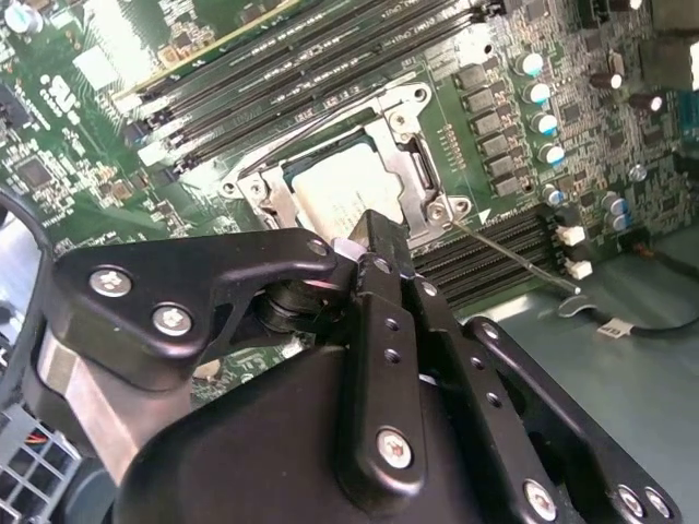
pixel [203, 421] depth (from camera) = 61 mm
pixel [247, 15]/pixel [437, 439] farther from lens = pixel [247, 15]
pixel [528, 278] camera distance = 229 mm
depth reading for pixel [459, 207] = 212 mm
